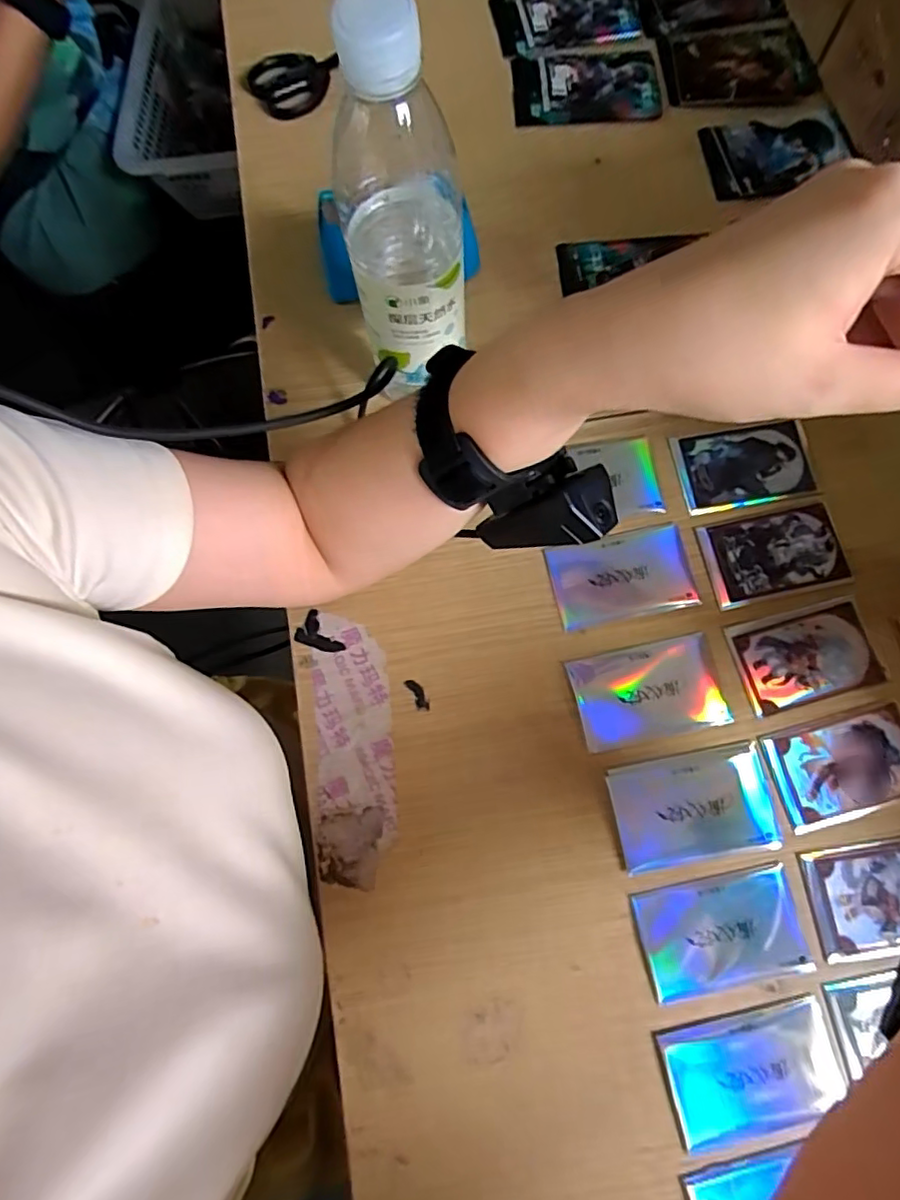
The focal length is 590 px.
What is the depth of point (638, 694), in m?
0.379
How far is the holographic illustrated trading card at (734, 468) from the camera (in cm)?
41.6
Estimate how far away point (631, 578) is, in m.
0.395
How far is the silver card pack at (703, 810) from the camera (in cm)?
36.5
